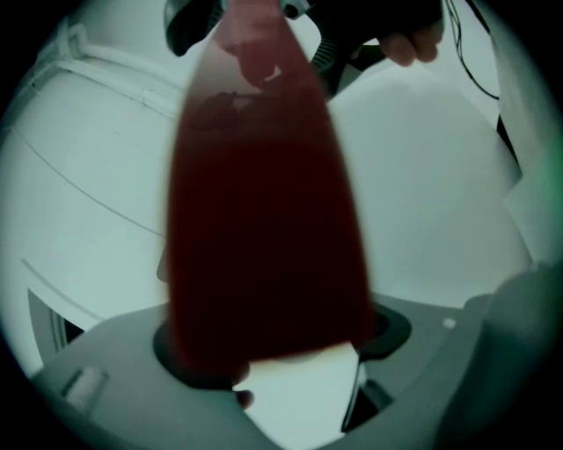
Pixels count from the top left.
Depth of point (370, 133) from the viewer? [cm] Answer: Around 24.2 centimetres.
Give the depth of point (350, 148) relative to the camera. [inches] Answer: Around 10.7 inches.
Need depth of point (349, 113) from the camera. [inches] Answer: Around 11.2 inches.
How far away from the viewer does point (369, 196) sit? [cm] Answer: Around 22.5 centimetres.
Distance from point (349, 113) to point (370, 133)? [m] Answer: Around 0.106 metres.
